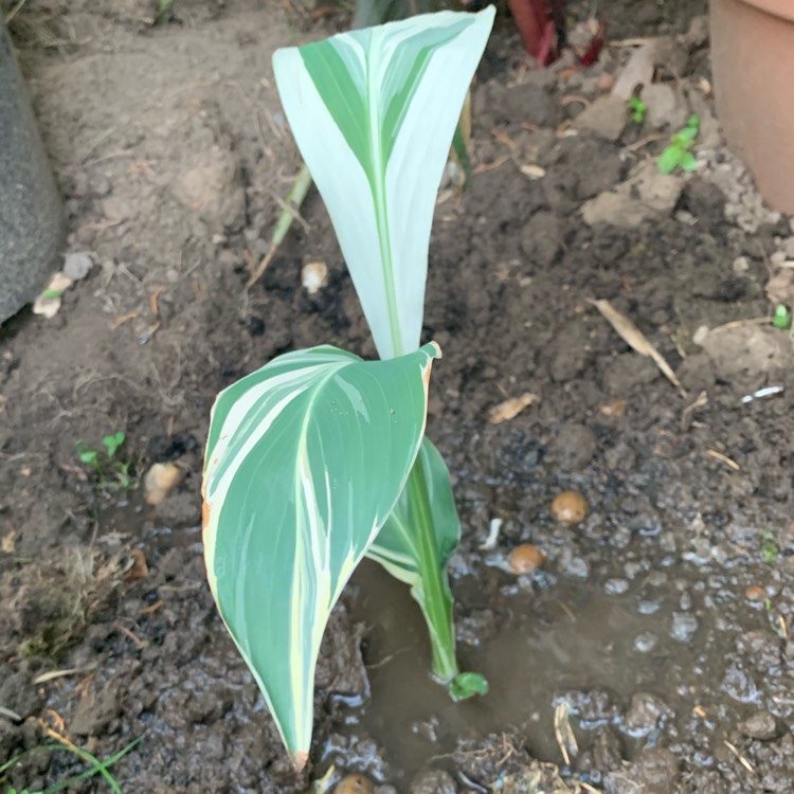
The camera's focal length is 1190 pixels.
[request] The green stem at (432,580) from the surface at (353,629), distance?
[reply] 8.2 cm
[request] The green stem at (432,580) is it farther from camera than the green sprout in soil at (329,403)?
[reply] Yes
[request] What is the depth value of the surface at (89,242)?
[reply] 83.2 cm
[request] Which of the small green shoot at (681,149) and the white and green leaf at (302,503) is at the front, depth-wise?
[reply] The white and green leaf
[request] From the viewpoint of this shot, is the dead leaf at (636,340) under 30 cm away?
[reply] No
